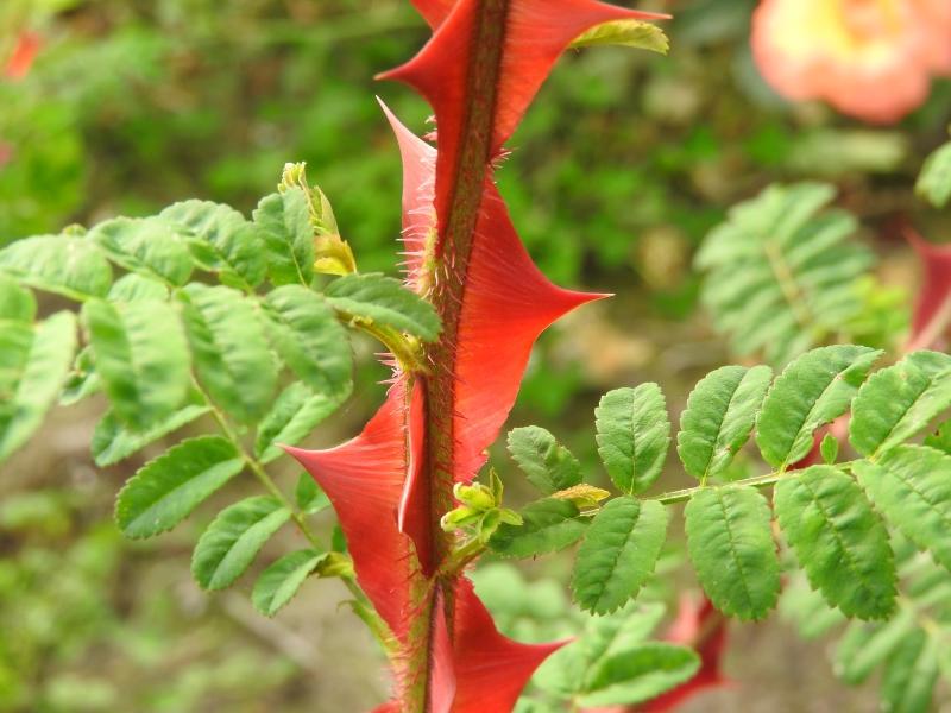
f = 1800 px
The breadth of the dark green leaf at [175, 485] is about 0.006 metres.
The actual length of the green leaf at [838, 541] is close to 0.014 metres.
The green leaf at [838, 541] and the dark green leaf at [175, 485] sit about 0.064 metres from each other.
